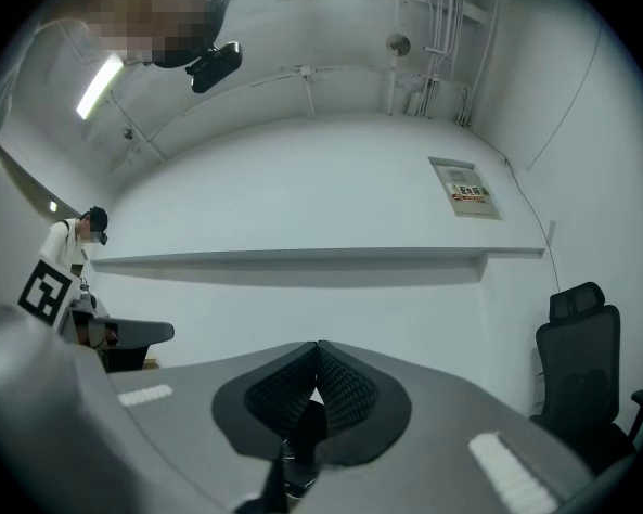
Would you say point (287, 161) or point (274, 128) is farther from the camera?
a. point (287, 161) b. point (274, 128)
b. point (274, 128)
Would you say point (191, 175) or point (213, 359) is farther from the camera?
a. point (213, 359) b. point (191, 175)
b. point (191, 175)
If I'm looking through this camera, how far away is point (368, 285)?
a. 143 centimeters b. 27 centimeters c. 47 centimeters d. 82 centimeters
d. 82 centimeters
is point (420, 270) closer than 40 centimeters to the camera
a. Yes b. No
b. No
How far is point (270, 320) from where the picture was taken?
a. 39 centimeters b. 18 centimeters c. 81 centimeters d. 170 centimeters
c. 81 centimeters
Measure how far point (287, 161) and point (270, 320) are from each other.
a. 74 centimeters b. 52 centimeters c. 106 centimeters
c. 106 centimeters
